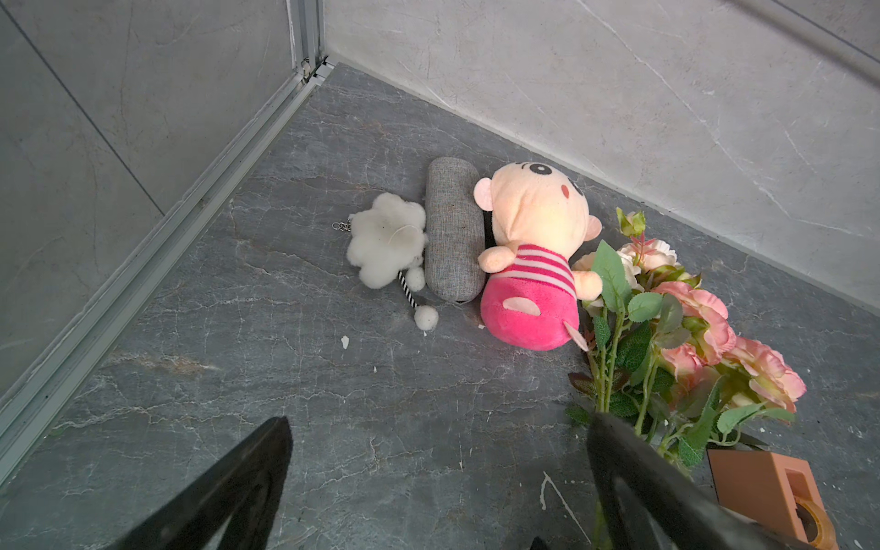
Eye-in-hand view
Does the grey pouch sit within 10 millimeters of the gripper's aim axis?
no
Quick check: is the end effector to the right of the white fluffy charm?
yes
